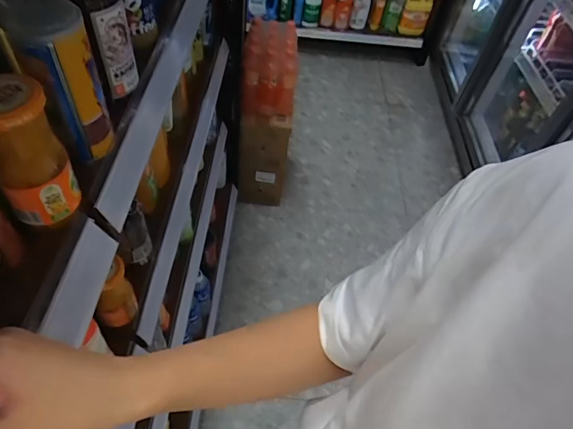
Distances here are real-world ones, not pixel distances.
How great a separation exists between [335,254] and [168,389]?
1498 mm

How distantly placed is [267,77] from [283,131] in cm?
23.4

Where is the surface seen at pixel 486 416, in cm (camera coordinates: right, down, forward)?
(9.4, 9.6, 20.8)

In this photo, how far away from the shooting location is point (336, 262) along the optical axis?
65.10 inches

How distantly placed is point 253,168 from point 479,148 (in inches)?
37.61

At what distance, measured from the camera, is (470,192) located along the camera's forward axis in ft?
0.920

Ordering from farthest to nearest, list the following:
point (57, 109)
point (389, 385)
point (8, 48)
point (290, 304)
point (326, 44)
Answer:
1. point (326, 44)
2. point (290, 304)
3. point (57, 109)
4. point (8, 48)
5. point (389, 385)

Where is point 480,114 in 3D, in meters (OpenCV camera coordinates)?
(0.813, -0.422, 1.850)

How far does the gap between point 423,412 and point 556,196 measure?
0.132m

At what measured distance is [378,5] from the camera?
79.97 inches

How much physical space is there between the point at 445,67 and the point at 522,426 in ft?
7.719

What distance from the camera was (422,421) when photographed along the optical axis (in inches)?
9.07

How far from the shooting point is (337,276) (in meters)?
1.587

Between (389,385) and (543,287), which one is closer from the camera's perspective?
(543,287)

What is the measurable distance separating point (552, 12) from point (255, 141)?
3.865 feet

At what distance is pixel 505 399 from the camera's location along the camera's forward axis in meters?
0.205

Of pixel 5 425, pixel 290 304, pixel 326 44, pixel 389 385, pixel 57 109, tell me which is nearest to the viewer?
pixel 5 425

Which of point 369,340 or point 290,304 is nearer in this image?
point 369,340

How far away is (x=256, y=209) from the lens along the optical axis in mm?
1770

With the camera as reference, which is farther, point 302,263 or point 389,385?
point 302,263

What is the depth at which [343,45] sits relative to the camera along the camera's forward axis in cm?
229.7

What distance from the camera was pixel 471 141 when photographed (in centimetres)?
185.5

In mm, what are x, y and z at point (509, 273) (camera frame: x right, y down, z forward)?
(115, 31, 228)
